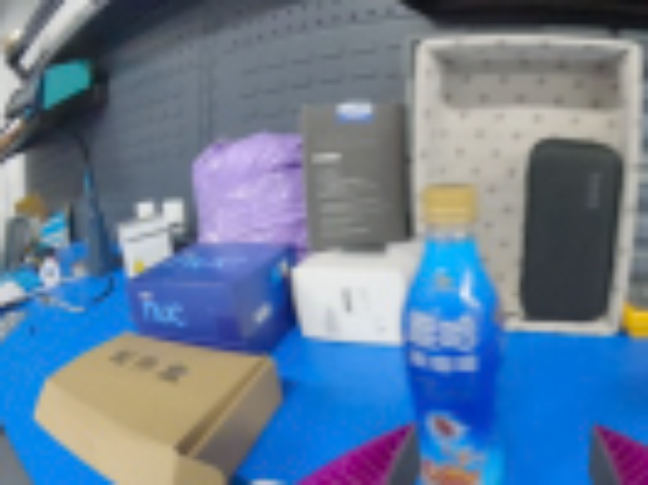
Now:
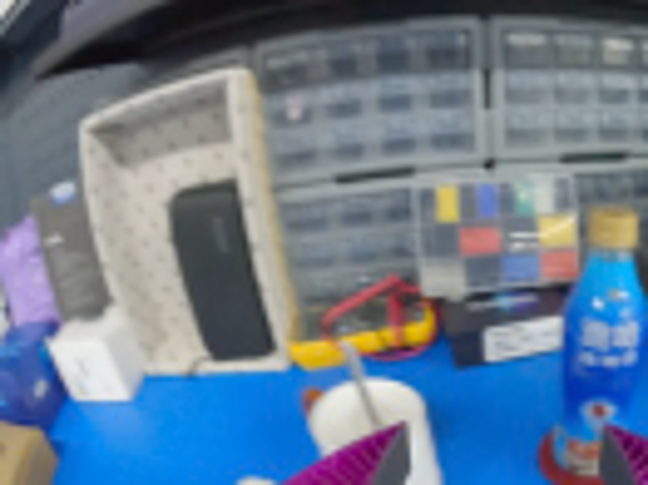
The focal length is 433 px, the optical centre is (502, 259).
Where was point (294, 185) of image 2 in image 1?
[640, 167]
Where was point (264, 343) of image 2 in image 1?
[597, 307]
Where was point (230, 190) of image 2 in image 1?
[608, 152]
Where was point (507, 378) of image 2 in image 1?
out of view
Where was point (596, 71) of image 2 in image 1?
out of view
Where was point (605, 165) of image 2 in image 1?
out of view
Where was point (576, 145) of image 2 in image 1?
out of view
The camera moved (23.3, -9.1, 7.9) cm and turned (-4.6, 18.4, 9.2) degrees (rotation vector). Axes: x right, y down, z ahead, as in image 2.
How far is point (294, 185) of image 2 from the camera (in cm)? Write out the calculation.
In image 1: (640, 167)
Lens distortion: too large to triangulate
Depth by eye ≈ 48.0 cm
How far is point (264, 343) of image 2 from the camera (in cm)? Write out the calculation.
In image 1: (597, 307)
Lens distortion: too large to triangulate
Depth by eye ≈ 45.3 cm
